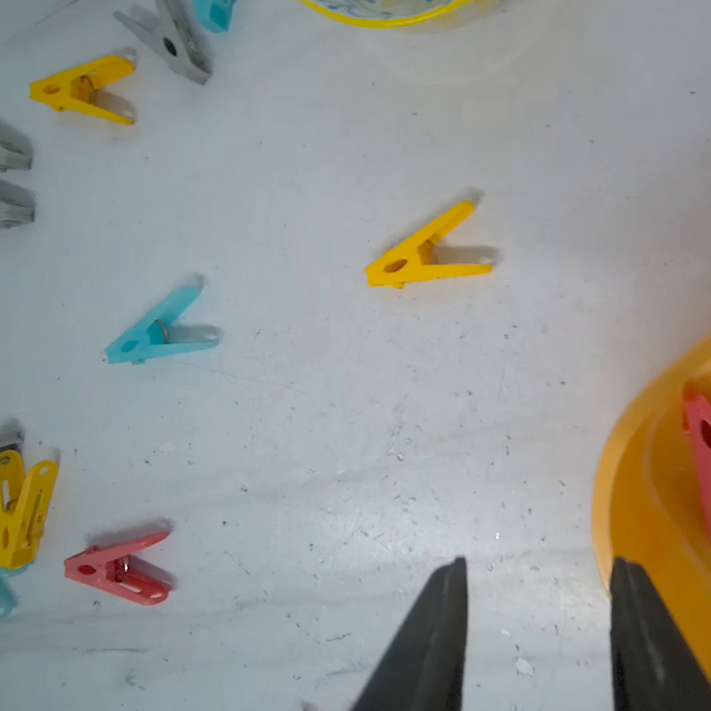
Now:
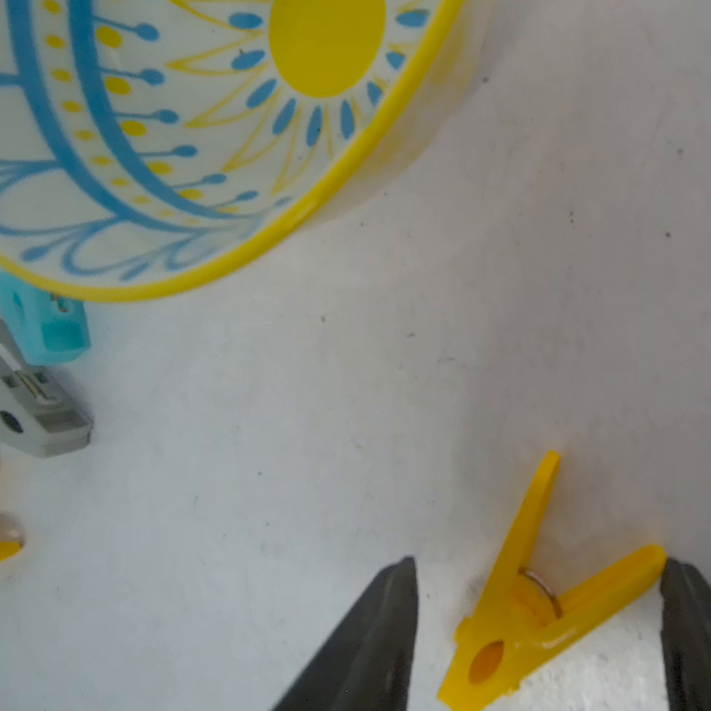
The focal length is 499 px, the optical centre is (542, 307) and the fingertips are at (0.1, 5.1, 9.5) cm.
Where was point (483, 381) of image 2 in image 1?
[441, 153]
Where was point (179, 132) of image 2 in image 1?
out of view
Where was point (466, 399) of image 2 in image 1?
[429, 158]
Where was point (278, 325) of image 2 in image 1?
[347, 74]
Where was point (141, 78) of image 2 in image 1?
out of view
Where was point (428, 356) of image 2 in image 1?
[419, 128]
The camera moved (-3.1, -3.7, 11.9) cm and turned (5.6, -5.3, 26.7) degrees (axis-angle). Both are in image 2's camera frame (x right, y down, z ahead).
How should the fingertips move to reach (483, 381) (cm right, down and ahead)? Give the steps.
Same point in image 1: (441, 153)
Lens distortion: small, but non-square pixels can throw off triangulation
Depth ≈ 11.6 cm
Right of the camera = (x - centre x) · depth / focal length = (483 - 542) · 11.6 / 499 = -1.4 cm
Down from the camera = (y - centre y) · depth / focal length = (381 - 307) · 11.6 / 499 = 1.7 cm
From the fingertips = (right, down, depth) - fingertips = (-1.4, 1.7, 11.6) - (0.1, 5.1, 9.5) = (-1.5, -3.4, 2.1) cm
Is that point where the fingertips would close? no
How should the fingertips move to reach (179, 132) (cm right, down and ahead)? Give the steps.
Same point in image 1: out of view, so can't triangulate
Depth ≈ 12.0 cm
Right of the camera ≈ -8.7 cm
Down from the camera ≈ -3.9 cm
From the fingertips = (right, down, depth) - fingertips = (-8.7, -3.9, 12.0) - (0.1, 5.1, 9.5) = (-8.8, -9.0, 2.5) cm
Is that point where the fingertips would close? no
